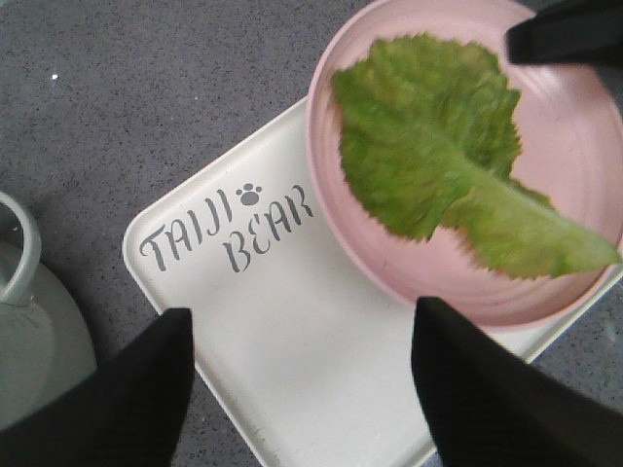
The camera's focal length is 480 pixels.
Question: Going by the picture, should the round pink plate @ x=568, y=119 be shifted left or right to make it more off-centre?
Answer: Right.

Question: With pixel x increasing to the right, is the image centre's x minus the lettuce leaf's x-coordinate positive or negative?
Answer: Negative.

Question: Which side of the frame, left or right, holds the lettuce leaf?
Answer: Right.

